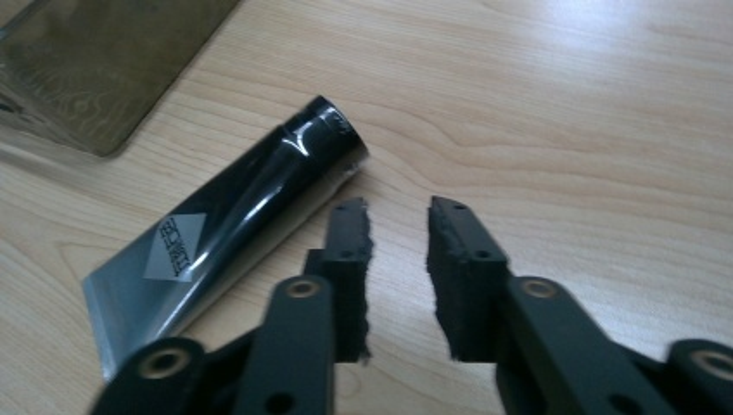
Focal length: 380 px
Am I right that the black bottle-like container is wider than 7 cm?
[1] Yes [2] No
[2]
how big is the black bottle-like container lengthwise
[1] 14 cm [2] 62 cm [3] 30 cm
[1]
